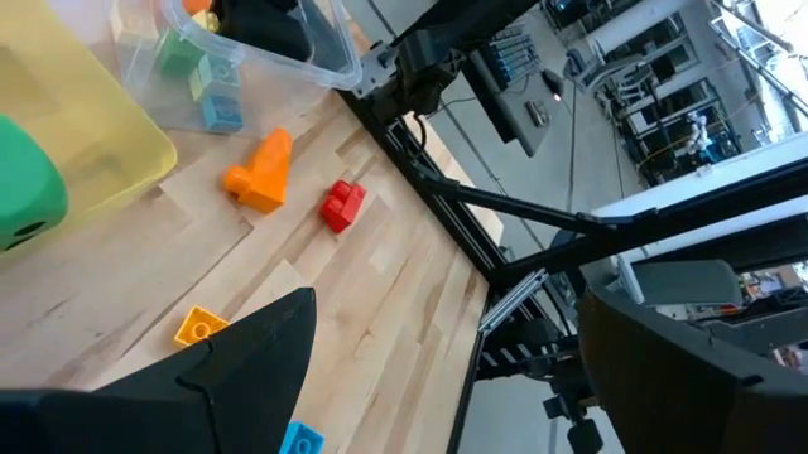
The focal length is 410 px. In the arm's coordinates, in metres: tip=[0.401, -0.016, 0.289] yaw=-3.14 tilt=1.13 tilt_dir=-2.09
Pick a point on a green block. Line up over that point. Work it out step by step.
Green block: at (32, 183)
Where the gripper would land: (110, 412)
Gap right in the picture ≈ -0.097 m
Gap up in the picture ≈ 0.104 m
Picture right, in the arm's axes = (cos(yaw), sin(yaw)) = (cos(-3.14), sin(-3.14)) = (-1.000, -0.002)
Picture up, in the arm's axes = (-sin(yaw), cos(yaw)) = (0.002, -1.000)
Move = gap right * picture right + gap up * picture up = -0.097 * (-1.000, -0.002) + 0.104 * (0.002, -1.000) = (0.097, -0.104) m
New position = tip + move = (0.401, -0.016) + (0.097, -0.104) = (0.498, -0.120) m
Length of the move = sqrt(0.097^2 + (-0.104)^2) = 0.142 m
Lined up before the move (within 0.02 m)? 0.142 >= 0.02, so no
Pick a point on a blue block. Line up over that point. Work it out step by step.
Blue block: at (222, 119)
Where the gripper would land: (110, 412)
Gap right in the picture ≈ -0.001 m
Gap up in the picture ≈ 0.266 m
Picture right, in the arm's axes = (cos(yaw), sin(yaw)) = (cos(-3.14), sin(-3.14)) = (-1.000, -0.002)
Picture up, in the arm's axes = (-sin(yaw), cos(yaw)) = (0.002, -1.000)
Move = gap right * picture right + gap up * picture up = -0.001 * (-1.000, -0.002) + 0.266 * (0.002, -1.000) = (0.002, -0.266) m
New position = tip + move = (0.401, -0.016) + (0.002, -0.266) = (0.403, -0.282) m
Length of the move = sqrt(0.002^2 + (-0.266)^2) = 0.266 m
Lined up before the move (within 0.02 m)? 0.266 >= 0.02, so no
